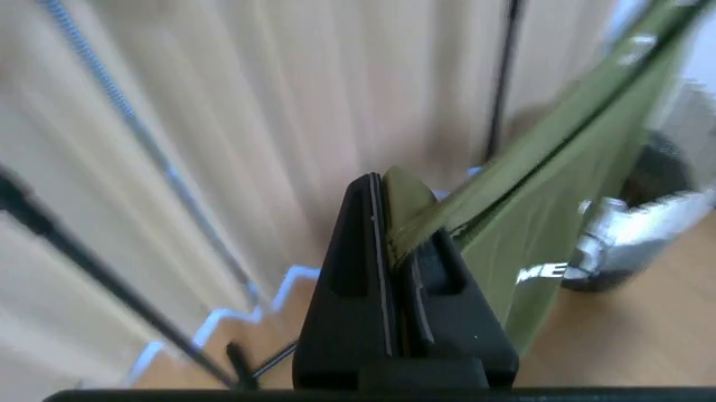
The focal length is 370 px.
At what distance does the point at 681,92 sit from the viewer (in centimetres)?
90.6

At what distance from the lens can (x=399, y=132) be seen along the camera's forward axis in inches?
38.42

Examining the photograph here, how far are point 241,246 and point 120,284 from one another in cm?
44.7

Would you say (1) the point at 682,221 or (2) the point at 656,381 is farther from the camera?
(2) the point at 656,381

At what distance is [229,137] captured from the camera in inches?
29.54

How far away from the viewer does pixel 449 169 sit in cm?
119.9

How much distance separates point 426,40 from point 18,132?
779 mm

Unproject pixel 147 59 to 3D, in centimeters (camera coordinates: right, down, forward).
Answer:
(-32.9, -22.3, 57.4)

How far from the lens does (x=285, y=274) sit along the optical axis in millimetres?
1121

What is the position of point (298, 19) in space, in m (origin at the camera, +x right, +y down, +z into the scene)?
(-0.102, -0.329, 0.660)

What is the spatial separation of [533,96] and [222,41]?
1038 millimetres

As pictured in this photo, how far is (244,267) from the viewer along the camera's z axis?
0.96 m

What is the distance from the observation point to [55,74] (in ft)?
1.73

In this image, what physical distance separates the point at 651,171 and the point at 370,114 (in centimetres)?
81.8

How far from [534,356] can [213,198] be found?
0.88 m

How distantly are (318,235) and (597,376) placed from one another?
0.79 metres

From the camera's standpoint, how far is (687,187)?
959mm

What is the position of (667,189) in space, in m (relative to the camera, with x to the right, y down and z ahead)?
(0.873, -0.027, 1.001)

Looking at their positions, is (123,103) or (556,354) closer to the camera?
(123,103)

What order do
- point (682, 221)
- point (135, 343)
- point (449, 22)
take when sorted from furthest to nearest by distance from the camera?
point (135, 343) > point (449, 22) > point (682, 221)

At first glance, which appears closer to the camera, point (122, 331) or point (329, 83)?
point (329, 83)

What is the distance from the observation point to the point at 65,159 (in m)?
0.62

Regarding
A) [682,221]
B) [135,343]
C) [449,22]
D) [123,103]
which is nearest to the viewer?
[123,103]
